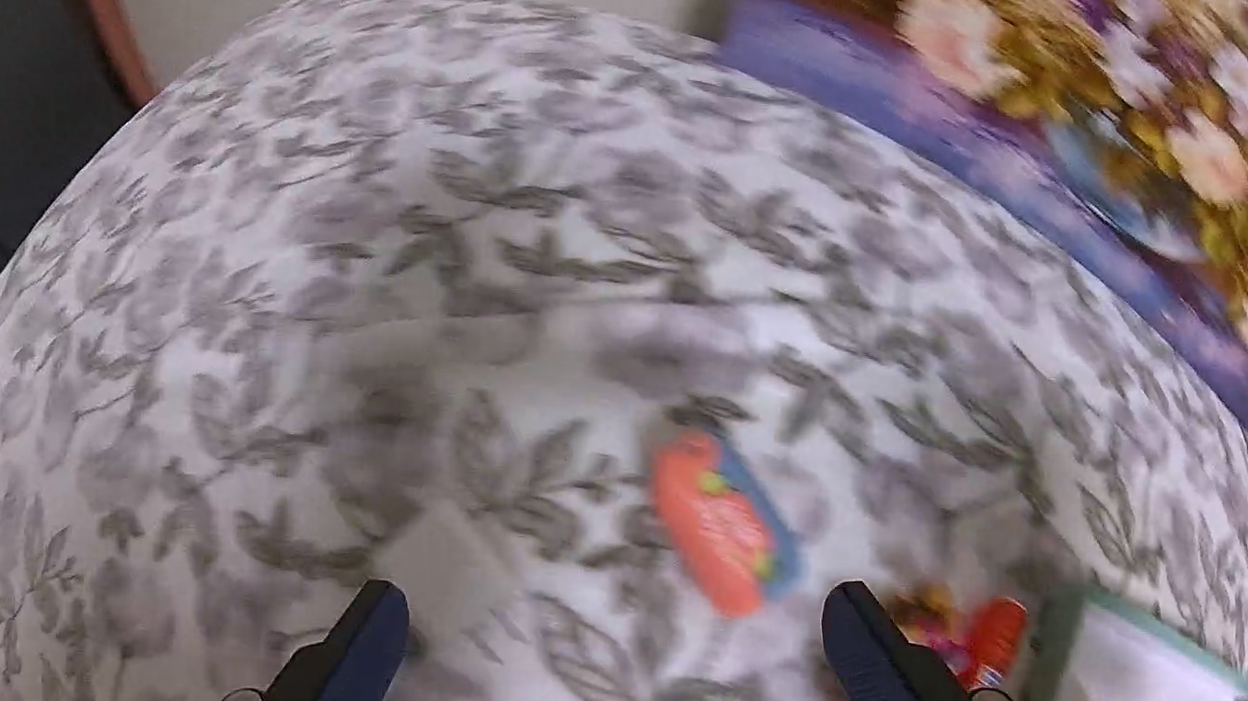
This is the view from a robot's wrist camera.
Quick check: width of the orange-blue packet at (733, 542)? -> Roughly 1.6 inches.
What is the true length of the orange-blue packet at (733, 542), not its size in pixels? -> Somewhere around 2.9 inches.
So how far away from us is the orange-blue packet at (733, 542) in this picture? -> The orange-blue packet at (733, 542) sits about 7.9 inches away.
